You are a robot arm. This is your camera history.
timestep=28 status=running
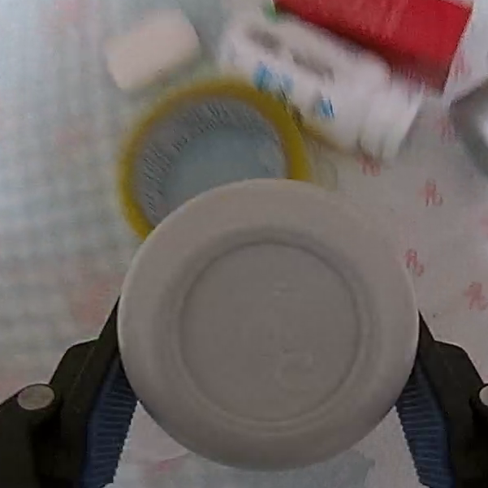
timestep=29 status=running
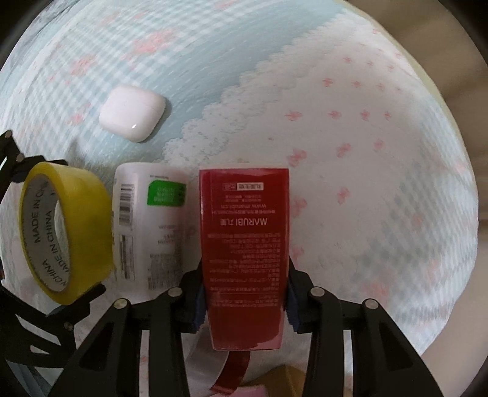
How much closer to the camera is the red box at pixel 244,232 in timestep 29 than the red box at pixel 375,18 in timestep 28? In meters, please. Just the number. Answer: 0.168
